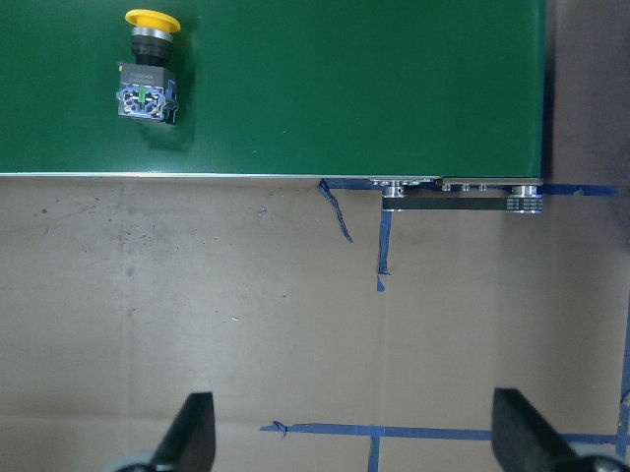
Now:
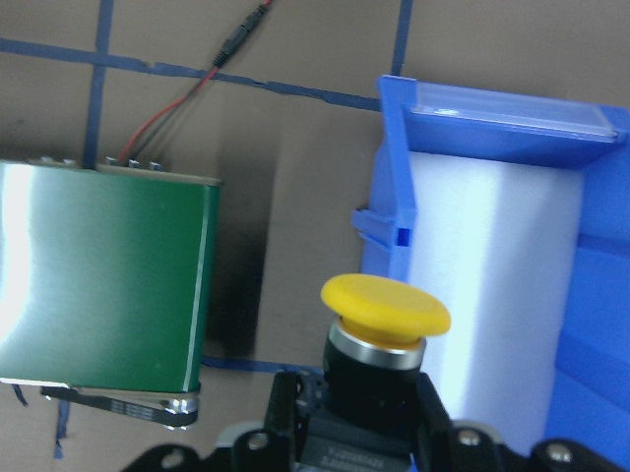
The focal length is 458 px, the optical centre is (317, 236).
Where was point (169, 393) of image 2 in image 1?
[518, 178]
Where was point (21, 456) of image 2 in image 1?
[346, 292]
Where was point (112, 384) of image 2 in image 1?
[469, 174]
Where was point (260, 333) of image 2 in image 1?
[555, 156]
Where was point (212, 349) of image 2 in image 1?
hidden
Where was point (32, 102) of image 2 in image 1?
out of view
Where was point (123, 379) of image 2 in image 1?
[478, 168]
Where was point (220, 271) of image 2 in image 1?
hidden
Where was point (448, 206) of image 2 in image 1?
out of view
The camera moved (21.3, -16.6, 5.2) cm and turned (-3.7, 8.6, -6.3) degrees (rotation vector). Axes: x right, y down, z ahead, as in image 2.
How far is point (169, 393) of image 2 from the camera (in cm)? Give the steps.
Same point in image 1: (518, 178)
Lens distortion: small
Without the rotation = (518, 178) rotated by (3.7, -8.6, 6.3) degrees = (448, 169)
Parallax in x = 448 - 169 = 279 px
Pixels from centre = 448 - 317 = 131 px
Depth = (focal length · move right - pixels from centre · move ahead) / parallax = (458 · 21.3 - 131 · 5.2) / 279 = (9755.4 - 681.2) / 279 = 9074.2 / 279 = 32.5 cm
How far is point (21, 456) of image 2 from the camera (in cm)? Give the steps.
Same point in image 1: (346, 292)
Lens distortion: small
Without the rotation = (346, 292) rotated by (3.7, -8.6, 6.3) degrees = (273, 261)
Parallax in x = 273 - 21 = 252 px
Pixels from centre = 273 - 317 = -44 px
Depth = (focal length · move right - pixels from centre · move ahead) / parallax = (458 · 21.3 - (-44) · 5.2) / 252 = (9755.4 - (-228.8)) / 252 = 9984.2 / 252 = 39.6 cm
